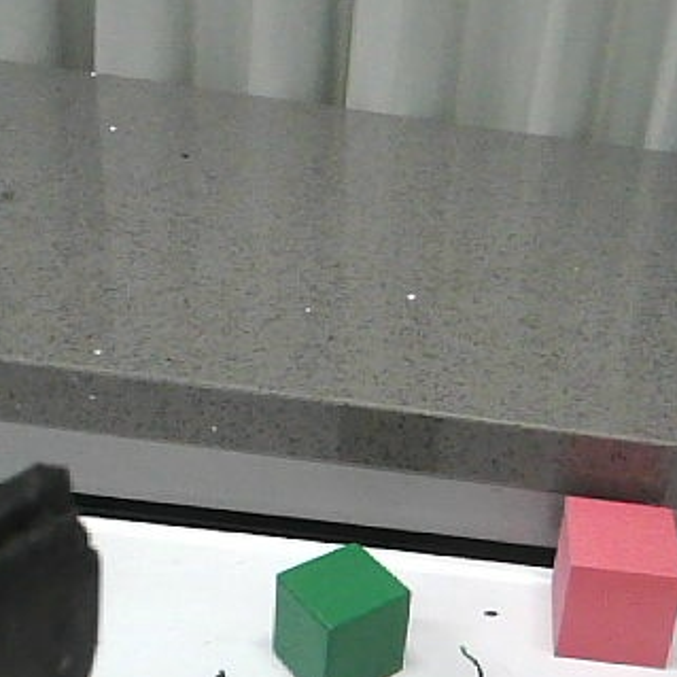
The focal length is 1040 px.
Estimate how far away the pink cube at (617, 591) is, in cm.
54.3
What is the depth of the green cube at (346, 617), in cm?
53.4
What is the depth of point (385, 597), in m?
0.498
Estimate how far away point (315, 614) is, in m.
0.485
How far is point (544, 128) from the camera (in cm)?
113.5
